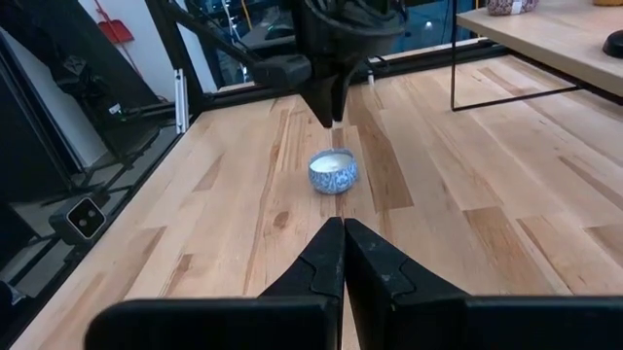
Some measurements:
In this image, is the surface at [560, 241] over 50 cm away from the camera? (Y/N)
Answer: N
In this image, is the surface at [316, 246] over 11 cm away from the camera? (Y/N)
Answer: N
In this image, is the surface at [61, 318] over 20 cm away from the camera? (Y/N)
Answer: Y
In this image, is the surface at [479, 164] over 20 cm away from the camera? (Y/N)
Answer: Y
